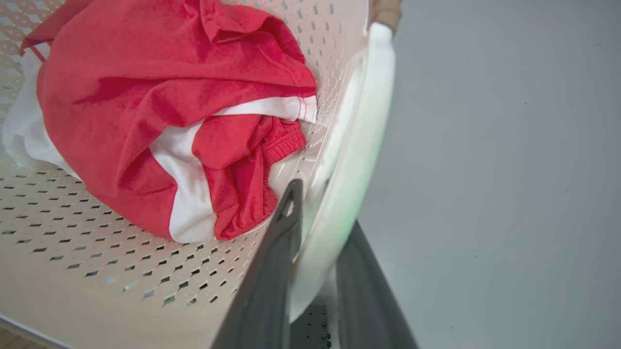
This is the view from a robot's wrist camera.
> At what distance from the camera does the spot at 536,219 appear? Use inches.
approximately 13.4 inches
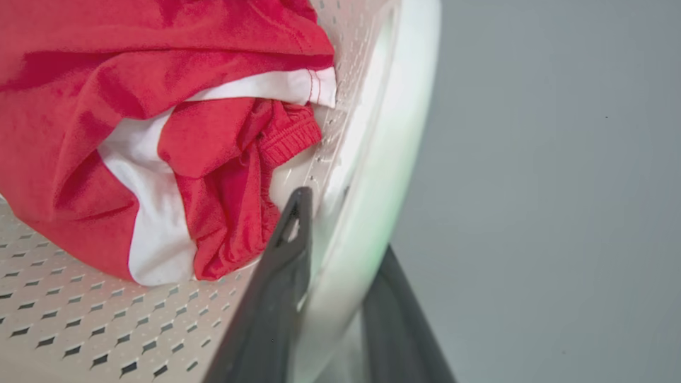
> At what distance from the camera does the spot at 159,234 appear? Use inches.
approximately 6.8 inches
